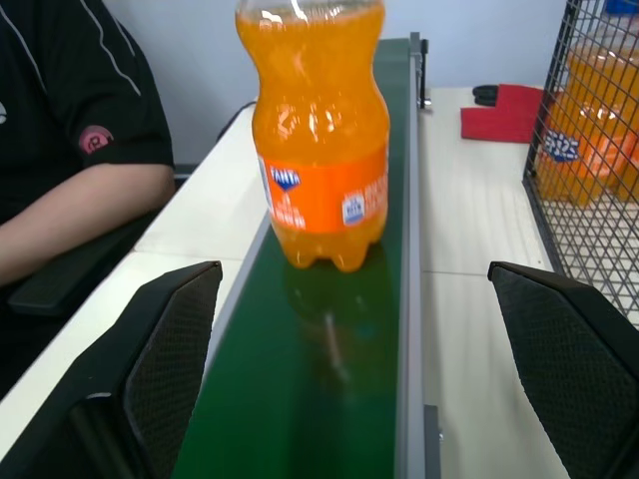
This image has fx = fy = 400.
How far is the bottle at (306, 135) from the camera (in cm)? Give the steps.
True size ≈ 6.1 cm
Opposite edges: (254, 138), (389, 132)
Size in the image = √((389 - 254)² + (138 - 132)²) = 135 px
Depth = focal length × true size / size in the image = 400 × 6.1 / 135 = 18.1 cm
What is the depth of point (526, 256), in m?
0.290
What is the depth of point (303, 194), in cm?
17.5
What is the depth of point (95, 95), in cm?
49.2
